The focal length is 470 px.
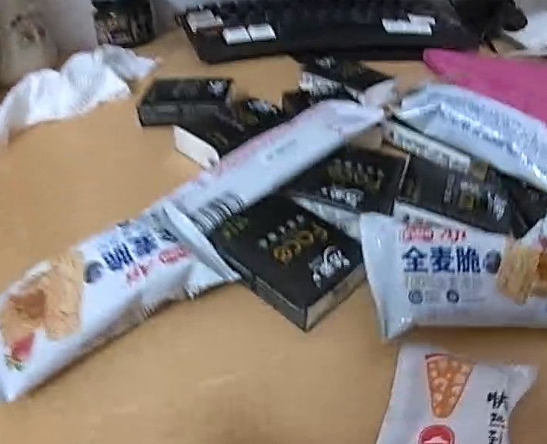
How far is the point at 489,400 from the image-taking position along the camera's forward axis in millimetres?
152

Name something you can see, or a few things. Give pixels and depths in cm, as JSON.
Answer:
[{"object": "small white sachet", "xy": [451, 415], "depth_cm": 15.2}, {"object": "shorter cracker pack", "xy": [465, 285], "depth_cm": 18.6}, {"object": "silvery pack", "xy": [492, 132], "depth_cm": 25.0}, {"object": "long white cracker pack", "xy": [90, 301], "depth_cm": 17.8}, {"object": "keyboard", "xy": [325, 31], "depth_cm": 42.8}, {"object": "crumpled tissue", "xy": [65, 91], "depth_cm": 34.6}]

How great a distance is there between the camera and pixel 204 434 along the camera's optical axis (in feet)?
0.517

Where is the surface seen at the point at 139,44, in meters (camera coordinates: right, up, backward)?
(-0.139, 0.197, -0.464)

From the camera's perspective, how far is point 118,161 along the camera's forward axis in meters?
0.294

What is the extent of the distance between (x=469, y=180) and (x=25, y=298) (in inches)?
9.15

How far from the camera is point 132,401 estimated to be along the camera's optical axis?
167mm

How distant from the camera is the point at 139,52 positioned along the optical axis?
0.455 meters

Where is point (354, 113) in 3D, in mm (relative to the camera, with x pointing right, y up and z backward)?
(48, 68, -277)

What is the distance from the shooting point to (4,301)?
7.17 inches

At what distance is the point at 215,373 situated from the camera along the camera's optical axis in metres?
0.177

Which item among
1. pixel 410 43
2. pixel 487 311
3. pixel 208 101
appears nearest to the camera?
pixel 487 311

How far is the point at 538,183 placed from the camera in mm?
241

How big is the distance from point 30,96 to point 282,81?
206 mm

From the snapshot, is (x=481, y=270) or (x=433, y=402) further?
(x=481, y=270)

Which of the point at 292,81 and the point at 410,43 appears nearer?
the point at 292,81

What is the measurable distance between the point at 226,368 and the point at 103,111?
0.256 meters

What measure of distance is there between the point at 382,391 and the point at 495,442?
0.050 m
